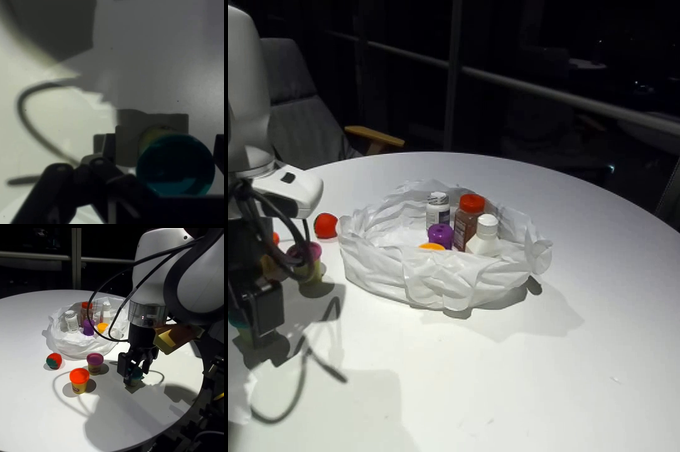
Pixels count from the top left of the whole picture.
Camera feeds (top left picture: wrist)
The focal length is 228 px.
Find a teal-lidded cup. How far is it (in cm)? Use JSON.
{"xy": [175, 165], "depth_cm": 15.1}
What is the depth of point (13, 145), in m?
0.196
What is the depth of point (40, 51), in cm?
18.0
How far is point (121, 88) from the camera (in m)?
0.189
